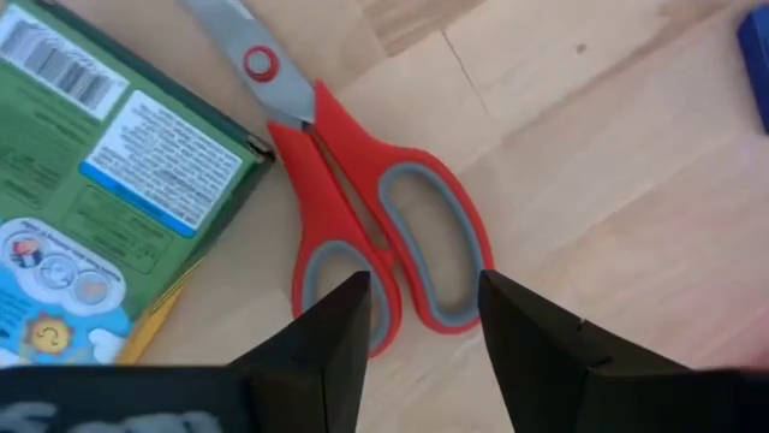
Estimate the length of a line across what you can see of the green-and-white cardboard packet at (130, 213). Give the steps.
Actual size ≈ 8.4 cm
Endpoints: (130, 54), (130, 349)
Size in pixels = 349 − 54 = 295 px
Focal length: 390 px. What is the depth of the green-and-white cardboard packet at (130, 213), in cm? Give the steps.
Depth = focal length × actual size / size in pixels = 390 × 8.4 / 295 = 11.1 cm
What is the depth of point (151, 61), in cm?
12.5
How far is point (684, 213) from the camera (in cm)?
15.7
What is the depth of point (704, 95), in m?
0.15
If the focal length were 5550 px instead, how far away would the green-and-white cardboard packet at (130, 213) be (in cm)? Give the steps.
Depth = focal length × actual size / size in pixels = 5550 × 8.4 / 295 = 158.0 cm
